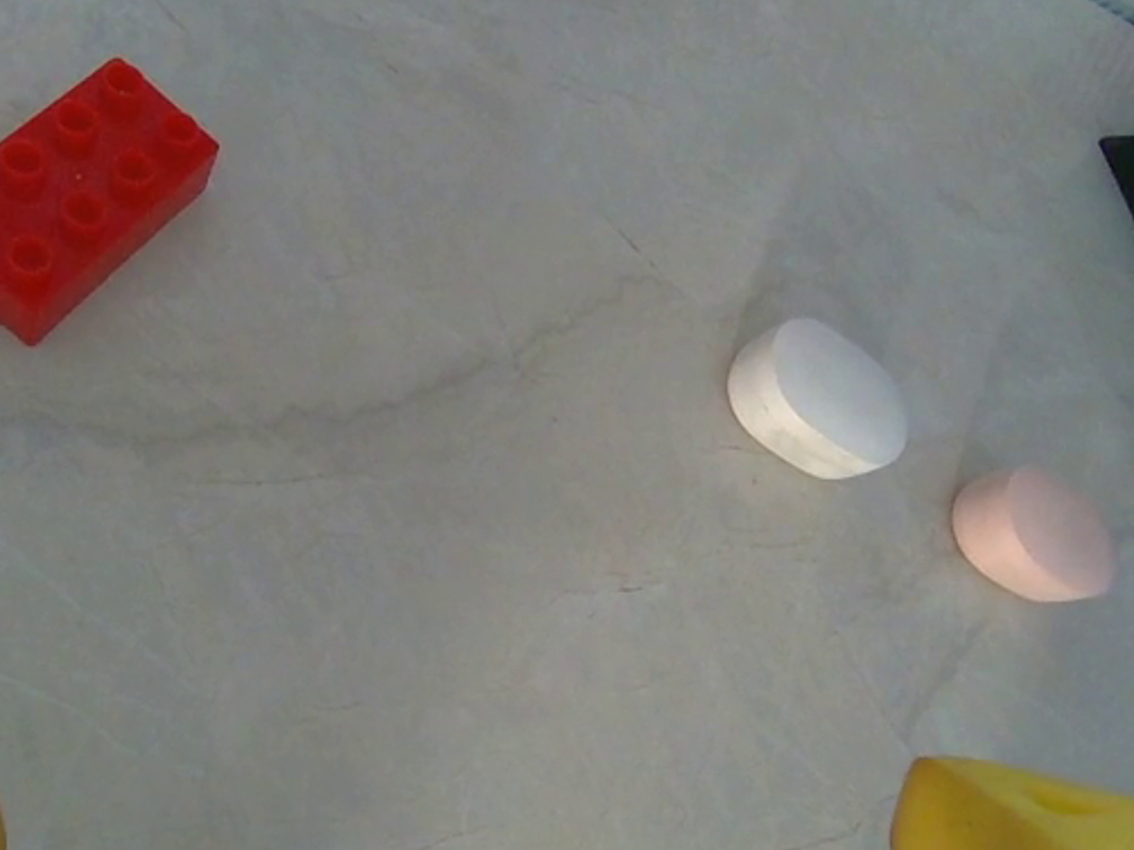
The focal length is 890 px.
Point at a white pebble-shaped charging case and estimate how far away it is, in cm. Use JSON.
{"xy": [809, 396], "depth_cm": 27.0}
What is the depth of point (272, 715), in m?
0.20
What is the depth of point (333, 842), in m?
0.20
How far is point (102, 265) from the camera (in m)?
0.20
